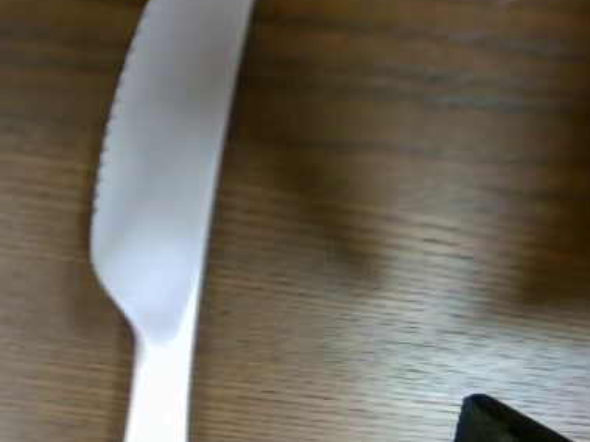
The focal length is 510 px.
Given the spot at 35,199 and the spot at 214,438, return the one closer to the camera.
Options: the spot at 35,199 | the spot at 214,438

the spot at 35,199

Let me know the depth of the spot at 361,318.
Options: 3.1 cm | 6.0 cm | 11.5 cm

11.5 cm

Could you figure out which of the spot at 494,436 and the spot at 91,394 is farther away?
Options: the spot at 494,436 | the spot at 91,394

the spot at 91,394

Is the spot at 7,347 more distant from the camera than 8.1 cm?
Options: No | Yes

Yes

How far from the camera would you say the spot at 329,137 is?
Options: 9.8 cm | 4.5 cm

9.8 cm

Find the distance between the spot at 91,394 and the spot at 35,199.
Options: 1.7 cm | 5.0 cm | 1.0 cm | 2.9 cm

5.0 cm

